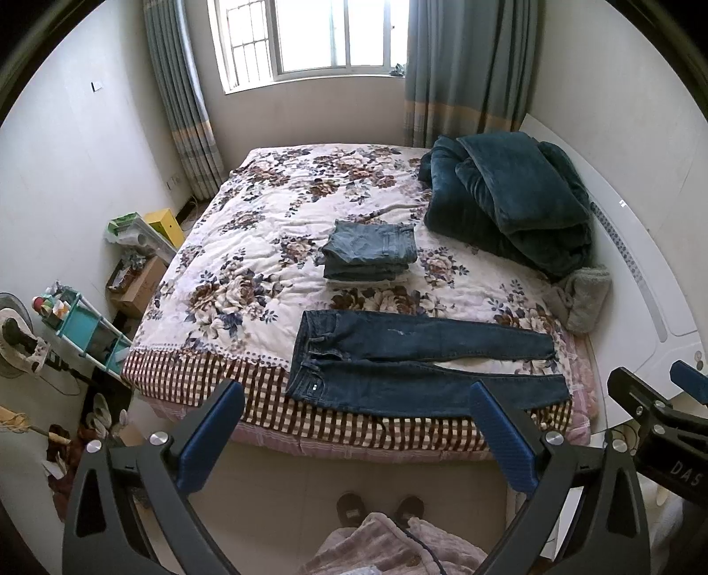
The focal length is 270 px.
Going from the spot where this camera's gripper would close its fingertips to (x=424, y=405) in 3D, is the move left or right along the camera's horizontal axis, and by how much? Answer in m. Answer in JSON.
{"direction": "right", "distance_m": 0.197}

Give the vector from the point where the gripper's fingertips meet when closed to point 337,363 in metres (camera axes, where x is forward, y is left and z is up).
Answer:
(0.659, 0.051, -0.152)

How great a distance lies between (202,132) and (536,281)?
2.60m

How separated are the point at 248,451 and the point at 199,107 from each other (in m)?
2.45

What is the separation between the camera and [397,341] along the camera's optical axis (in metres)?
0.84

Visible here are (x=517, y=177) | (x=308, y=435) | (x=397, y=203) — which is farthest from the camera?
(x=397, y=203)

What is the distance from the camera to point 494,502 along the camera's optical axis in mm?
876

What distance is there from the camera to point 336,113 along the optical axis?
173.3cm

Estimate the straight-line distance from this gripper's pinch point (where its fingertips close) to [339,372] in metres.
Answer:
0.68

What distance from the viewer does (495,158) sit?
39.50 inches

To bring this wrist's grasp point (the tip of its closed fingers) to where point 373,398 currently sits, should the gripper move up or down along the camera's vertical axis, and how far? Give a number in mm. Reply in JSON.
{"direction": "down", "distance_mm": 243}

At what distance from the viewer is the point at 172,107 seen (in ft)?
4.74

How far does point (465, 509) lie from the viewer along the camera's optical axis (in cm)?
87.8

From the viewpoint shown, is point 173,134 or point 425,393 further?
point 173,134

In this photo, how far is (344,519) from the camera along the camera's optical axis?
86.5 centimetres

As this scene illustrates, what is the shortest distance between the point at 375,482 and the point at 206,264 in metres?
1.22

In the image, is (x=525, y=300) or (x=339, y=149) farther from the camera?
(x=339, y=149)

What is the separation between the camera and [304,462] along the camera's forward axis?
1.03m

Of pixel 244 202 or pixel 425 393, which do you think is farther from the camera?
pixel 244 202

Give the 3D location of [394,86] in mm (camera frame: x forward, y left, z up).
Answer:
(1505, -288, 1561)

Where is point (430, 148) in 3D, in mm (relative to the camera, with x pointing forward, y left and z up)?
(1766, -569, 1150)

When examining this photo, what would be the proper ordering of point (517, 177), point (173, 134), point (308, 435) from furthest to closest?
point (173, 134)
point (517, 177)
point (308, 435)

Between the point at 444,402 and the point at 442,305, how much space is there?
1.171 ft

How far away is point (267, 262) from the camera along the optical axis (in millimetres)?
1069

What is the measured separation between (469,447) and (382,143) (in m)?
2.11

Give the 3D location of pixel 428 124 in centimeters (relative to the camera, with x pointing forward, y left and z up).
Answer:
(160.5, -52.7, 127.1)

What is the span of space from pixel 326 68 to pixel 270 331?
1980mm
